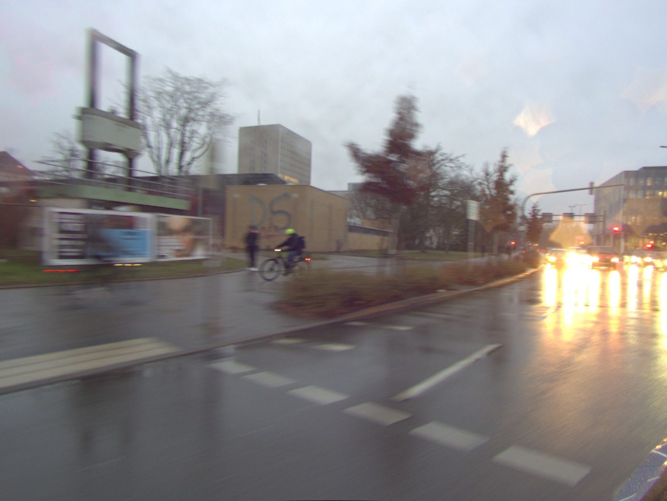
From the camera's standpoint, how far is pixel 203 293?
33.3 feet

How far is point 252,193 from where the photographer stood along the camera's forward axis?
125ft

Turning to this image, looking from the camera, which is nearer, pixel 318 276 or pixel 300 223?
pixel 318 276

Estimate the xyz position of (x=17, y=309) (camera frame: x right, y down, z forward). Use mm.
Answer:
(-5645, 1011, 7393)

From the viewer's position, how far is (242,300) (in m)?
9.77

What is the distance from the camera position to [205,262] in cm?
1713

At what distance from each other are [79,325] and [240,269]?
29.7 ft

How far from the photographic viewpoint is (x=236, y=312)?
834cm

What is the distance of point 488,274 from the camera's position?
18010 mm

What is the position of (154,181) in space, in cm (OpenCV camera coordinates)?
(-717, -264, 1653)

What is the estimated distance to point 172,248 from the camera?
16.2m

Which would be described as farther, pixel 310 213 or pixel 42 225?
pixel 310 213

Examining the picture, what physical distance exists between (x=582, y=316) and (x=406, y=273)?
16.4 feet

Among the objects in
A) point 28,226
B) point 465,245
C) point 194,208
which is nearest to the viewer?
point 28,226

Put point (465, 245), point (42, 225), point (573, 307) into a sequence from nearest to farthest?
1. point (573, 307)
2. point (42, 225)
3. point (465, 245)

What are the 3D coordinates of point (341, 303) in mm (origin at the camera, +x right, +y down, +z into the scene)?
(167, 1076, 8799)

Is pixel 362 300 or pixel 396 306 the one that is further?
pixel 396 306

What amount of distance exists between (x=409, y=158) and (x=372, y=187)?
1.33 meters

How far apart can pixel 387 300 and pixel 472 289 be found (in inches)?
298

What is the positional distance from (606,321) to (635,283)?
12316 mm

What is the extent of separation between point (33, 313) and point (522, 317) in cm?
934

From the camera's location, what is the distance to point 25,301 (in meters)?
8.03

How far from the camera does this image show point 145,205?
16.3m
